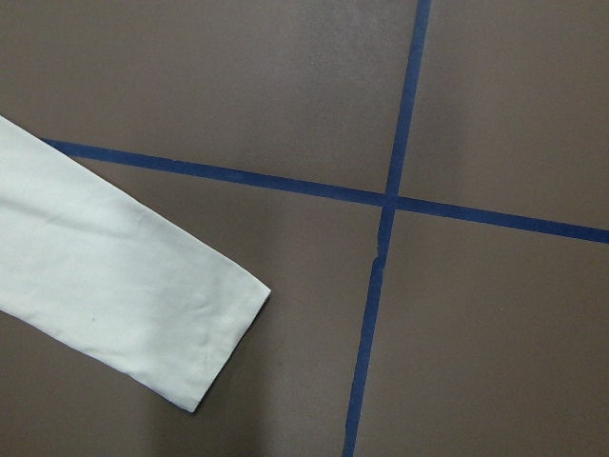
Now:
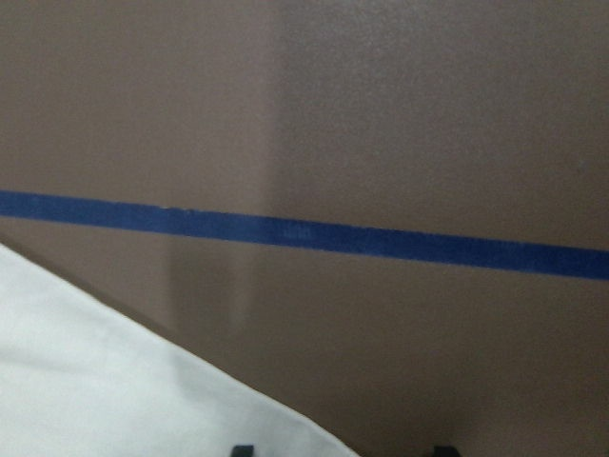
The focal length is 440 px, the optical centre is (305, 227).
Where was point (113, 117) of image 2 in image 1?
[152, 116]
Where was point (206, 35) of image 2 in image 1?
[200, 82]
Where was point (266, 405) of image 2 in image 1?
[216, 256]
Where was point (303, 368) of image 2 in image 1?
[234, 241]
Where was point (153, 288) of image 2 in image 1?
[165, 199]
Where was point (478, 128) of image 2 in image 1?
[319, 134]
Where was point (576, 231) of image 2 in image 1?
[358, 182]
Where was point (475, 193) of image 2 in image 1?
[316, 163]
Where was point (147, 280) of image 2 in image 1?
[162, 195]
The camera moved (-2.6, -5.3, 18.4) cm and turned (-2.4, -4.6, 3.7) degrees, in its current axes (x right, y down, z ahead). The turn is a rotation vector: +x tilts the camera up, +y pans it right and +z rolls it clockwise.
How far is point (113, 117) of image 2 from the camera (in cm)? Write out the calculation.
Same point in image 1: (152, 116)
Lens distortion: small
Corrected for the turn = (152, 116) rotated by (2.4, 4.6, -3.7) degrees = (182, 108)
Parallax in x = 182 - 113 = 69 px
Pixels from centre = 182 - 305 = -123 px
Depth = (focal length * move right - pixels from centre * move ahead) / parallax = (440 * (-2.6) - (-123) * 18.4) / 69 = (-1144 - (-2263.2)) / 69 = 1119.2 / 69 = 16.2 cm
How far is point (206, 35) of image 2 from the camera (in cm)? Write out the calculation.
Same point in image 1: (200, 82)
Lens distortion: small
Corrected for the turn = (200, 82) rotated by (2.4, 4.6, -3.7) degrees = (226, 70)
Parallax in y = 70 - 35 = 35 px
Pixels from centre = 70 - 227 = -157 px
Depth = (focal length * move down - pixels from centre * move ahead) / parallax = (440 * (-5.3) - (-157) * 18.4) / 35 = (-2332 - (-2888.8)) / 35 = 556.8 / 35 = 15.9 cm
